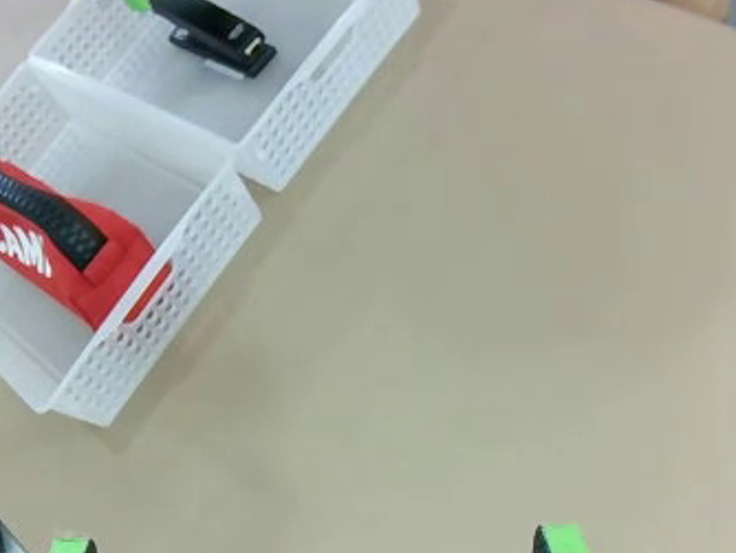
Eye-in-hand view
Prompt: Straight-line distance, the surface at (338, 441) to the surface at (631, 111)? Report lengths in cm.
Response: Roughly 29.7 cm

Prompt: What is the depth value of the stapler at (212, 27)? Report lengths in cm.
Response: Roughly 64.0 cm

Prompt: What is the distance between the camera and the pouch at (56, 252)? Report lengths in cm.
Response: Roughly 52.4 cm

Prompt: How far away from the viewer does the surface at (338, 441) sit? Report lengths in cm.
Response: Roughly 48.5 cm

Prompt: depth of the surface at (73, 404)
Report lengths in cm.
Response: Roughly 49.8 cm

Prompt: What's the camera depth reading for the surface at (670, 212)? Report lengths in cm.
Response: Roughly 48.4 cm

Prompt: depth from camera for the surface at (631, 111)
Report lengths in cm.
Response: Roughly 52.6 cm

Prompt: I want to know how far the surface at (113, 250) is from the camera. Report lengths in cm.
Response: Roughly 51.8 cm

